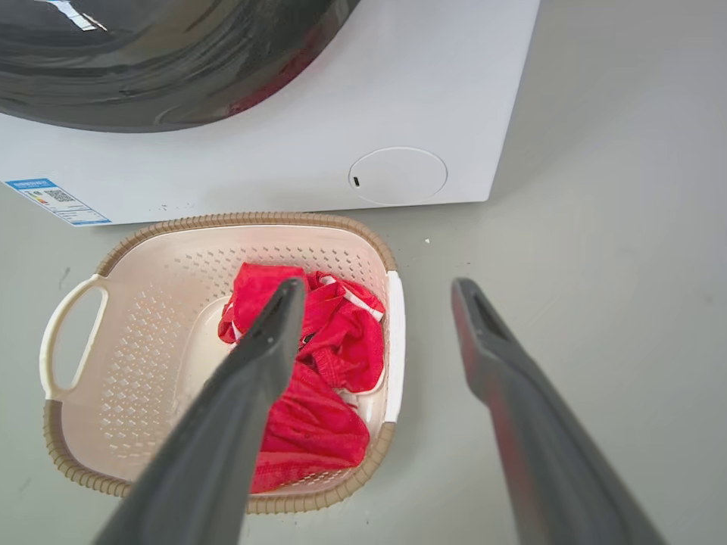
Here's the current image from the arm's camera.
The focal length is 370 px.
**Question:** what is distance of the red garment at pixel x=336, y=333 to the camera
**Answer:** 41 centimetres

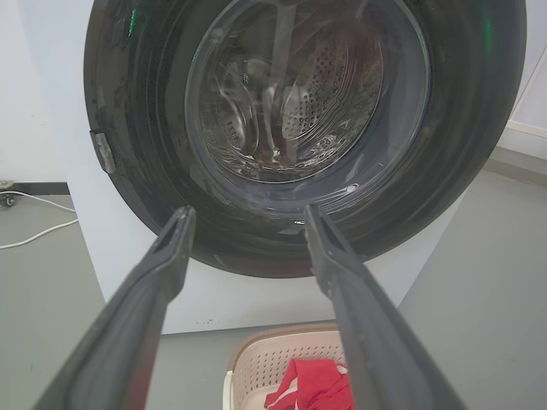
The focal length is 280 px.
**Question:** what is distance of pixel x=286, y=394 to the camera
**Answer:** 48 centimetres

